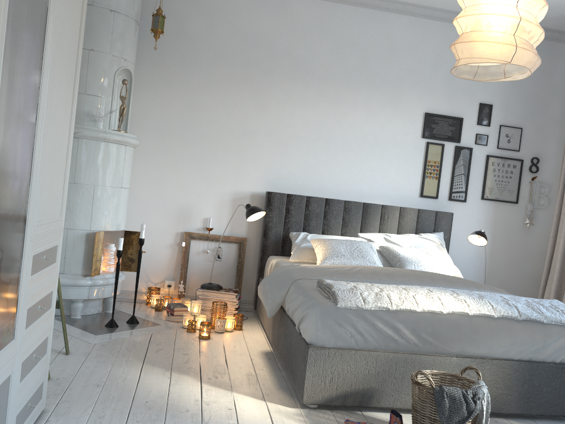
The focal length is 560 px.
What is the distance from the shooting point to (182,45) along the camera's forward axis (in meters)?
4.65

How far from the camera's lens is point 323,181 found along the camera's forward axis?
4.89 m

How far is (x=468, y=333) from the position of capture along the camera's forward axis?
277 centimetres

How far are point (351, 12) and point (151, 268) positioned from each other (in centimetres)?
281

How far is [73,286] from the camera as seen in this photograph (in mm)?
3861

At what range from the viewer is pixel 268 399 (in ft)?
9.15

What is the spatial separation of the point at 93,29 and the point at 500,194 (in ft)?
12.3

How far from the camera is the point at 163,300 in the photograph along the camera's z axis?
4448 millimetres

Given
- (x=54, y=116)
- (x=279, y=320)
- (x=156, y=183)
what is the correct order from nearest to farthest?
(x=54, y=116) → (x=279, y=320) → (x=156, y=183)

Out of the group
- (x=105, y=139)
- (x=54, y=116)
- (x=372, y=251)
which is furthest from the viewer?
(x=372, y=251)

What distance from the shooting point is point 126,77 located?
13.7 feet

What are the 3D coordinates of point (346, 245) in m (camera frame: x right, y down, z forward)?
(0.48, 0.25, 4.16)

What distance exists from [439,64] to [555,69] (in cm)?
116

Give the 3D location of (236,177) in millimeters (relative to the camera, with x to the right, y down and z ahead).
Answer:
(-392, -298, 4772)

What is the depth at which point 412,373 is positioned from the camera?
2.76m

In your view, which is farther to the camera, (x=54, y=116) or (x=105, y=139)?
(x=105, y=139)

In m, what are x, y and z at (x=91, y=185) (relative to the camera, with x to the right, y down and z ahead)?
(-1.32, -0.19, 3.88)

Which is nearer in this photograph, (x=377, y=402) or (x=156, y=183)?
(x=377, y=402)

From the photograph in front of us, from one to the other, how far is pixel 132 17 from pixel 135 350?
2357mm

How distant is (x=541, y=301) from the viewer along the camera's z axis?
3142mm

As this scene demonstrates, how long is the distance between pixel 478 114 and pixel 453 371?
300 cm

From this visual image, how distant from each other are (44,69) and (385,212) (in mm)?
3463

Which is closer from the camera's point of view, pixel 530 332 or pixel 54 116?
pixel 54 116
